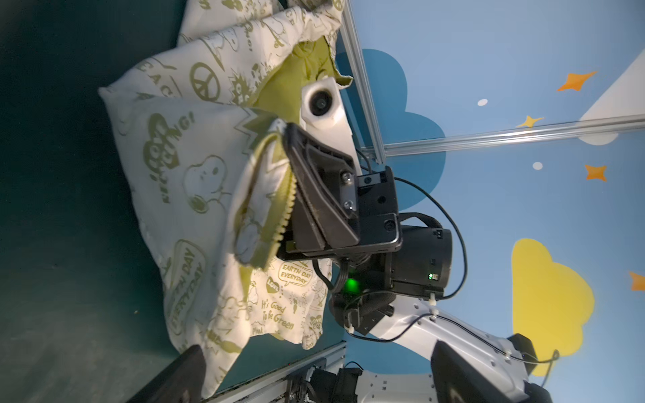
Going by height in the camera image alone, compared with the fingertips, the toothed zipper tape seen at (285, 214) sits higher.
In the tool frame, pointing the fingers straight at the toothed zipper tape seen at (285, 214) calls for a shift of 1.4 cm left and 4.3 cm up.
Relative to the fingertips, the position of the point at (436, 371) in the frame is lower.
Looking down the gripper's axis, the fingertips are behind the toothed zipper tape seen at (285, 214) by 3.5 cm.
